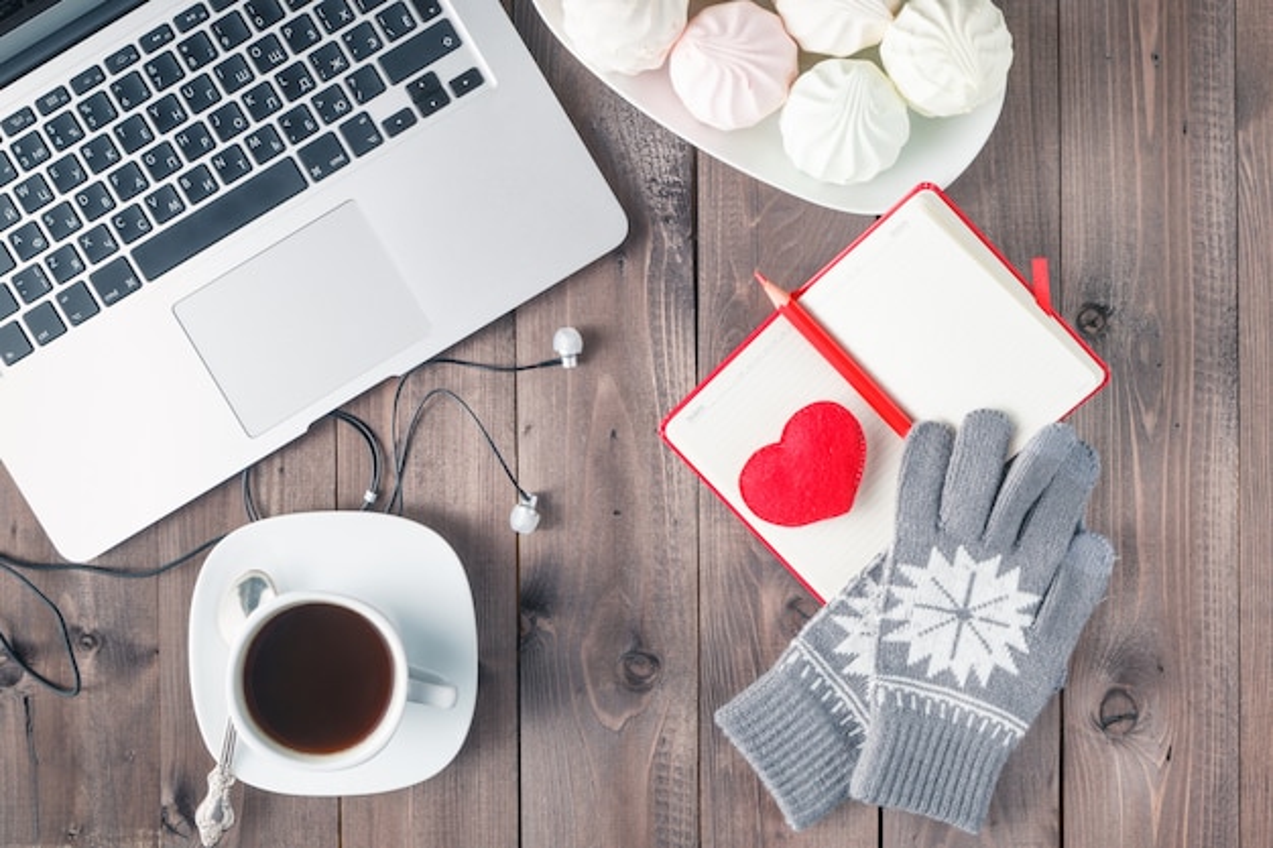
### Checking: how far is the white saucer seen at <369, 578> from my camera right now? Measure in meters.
0.902m

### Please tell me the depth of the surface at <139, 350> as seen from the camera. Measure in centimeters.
88.5cm

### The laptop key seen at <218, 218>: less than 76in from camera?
yes

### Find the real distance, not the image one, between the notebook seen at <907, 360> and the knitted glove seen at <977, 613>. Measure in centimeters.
13.6cm

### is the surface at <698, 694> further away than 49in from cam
no

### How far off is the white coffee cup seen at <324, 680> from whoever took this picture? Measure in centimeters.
87.6cm

